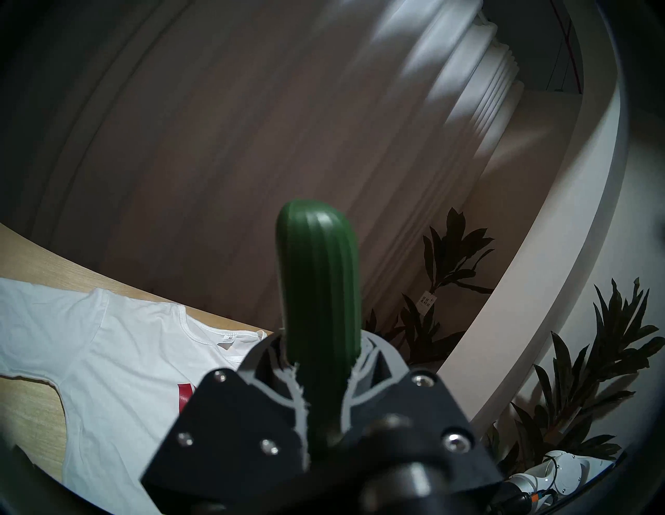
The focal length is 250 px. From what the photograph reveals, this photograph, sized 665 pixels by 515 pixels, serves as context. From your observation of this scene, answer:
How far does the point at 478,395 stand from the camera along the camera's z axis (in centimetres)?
81.1

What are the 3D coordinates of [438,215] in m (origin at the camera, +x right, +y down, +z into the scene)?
(0.745, -0.270, 1.649)

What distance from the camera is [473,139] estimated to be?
154.1cm

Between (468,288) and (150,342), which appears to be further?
(468,288)

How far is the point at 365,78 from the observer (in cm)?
108.8

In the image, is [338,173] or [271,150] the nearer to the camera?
[271,150]

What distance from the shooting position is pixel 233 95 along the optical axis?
34.23 inches

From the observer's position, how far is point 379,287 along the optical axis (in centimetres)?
158.7

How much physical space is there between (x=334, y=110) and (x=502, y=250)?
1.271m

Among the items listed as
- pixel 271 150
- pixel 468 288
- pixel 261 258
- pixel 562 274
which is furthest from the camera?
pixel 468 288

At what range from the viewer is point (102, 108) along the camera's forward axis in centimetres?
65.7

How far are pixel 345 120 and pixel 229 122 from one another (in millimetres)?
510

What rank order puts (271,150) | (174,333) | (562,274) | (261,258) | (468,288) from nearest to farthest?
(174,333)
(562,274)
(271,150)
(261,258)
(468,288)

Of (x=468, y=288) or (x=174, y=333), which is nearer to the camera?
(x=174, y=333)

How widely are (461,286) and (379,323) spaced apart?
0.557 metres

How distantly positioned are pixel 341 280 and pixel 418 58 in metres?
1.583

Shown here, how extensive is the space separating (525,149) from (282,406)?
222.2cm

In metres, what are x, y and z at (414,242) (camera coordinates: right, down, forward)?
(0.555, -0.088, 1.594)

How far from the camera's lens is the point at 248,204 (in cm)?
105.2

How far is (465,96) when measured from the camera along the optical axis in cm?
138.8

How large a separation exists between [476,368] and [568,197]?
2.428ft

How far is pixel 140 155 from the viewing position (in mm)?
790

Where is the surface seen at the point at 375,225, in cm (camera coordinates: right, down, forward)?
(26.8, -16.6, 138.7)
